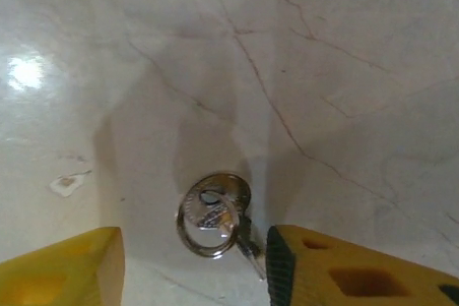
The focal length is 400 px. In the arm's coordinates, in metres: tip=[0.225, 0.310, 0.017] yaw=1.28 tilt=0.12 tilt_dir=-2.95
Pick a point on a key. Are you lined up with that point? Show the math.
Key: pixel (216, 225)
Spot straight below the gripper: (196, 238)
Error right in the image: about 0.005 m
Error up in the image: about 0.004 m
Image right, in the arm's axes = (cos(yaw), sin(yaw)) = (cos(1.28), sin(1.28)) = (0.287, 0.958)
Image up, in the arm's axes = (-sin(yaw), cos(yaw)) = (-0.958, 0.287)
Move = error right * image right + error up * image up = 0.005 * (0.287, 0.958) + 0.004 * (-0.958, 0.287) = (-0.002, 0.006) m
New position = tip + move = (0.225, 0.310) + (-0.002, 0.006) = (0.223, 0.316) m
Distance to move = sqrt((-0.002)^2 + 0.006^2) = 0.006 m
Lined up (within 0.02 m)? 0.006 < 0.02, so yes
